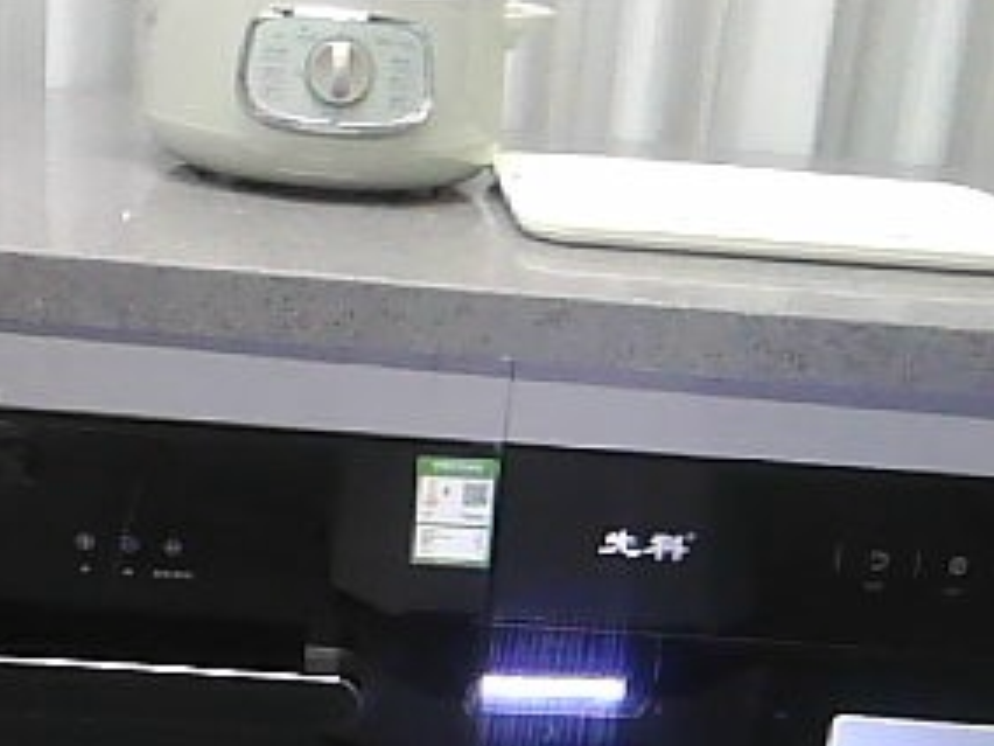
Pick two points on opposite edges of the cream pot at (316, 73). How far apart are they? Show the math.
Physical size ≈ 23.5 cm
Edge pixels: (141, 57), (503, 90)
Size in the image = sqrt((503 - 141)^2 + (90 - 57)^2) = 364 px
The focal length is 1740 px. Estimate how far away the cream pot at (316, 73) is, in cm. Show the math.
Depth = focal length * physical size / size in the image = 1740 * 23.5 / 364 = 112.3 cm
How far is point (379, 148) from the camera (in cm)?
107.6
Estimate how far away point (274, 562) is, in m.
0.970
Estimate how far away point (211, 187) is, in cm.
110.0
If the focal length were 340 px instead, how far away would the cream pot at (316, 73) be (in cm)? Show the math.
Depth = focal length * physical size / size in the image = 340 * 23.5 / 364 = 22.0 cm
